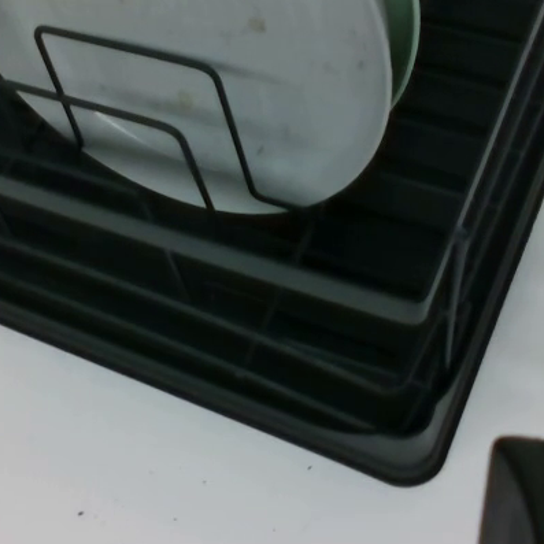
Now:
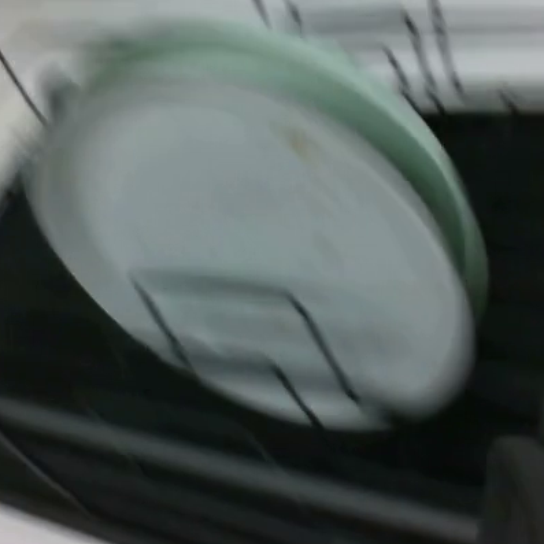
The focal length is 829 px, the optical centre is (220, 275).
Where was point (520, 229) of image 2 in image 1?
[454, 48]
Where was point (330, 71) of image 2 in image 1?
out of view
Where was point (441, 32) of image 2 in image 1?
out of view
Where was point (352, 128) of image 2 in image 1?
out of view
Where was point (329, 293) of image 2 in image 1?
[251, 79]
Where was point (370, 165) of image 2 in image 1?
out of view
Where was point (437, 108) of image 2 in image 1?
out of view
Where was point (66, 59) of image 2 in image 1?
out of view
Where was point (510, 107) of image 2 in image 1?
out of view
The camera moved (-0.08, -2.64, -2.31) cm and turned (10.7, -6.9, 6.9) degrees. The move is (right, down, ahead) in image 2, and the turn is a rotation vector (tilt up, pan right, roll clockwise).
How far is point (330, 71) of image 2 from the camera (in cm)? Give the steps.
In image 1: out of view, so can't triangulate
Depth by eye ~ 28.9 cm
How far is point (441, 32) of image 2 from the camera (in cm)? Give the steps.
In image 1: out of view, so can't triangulate
Depth by eye ~ 50.5 cm
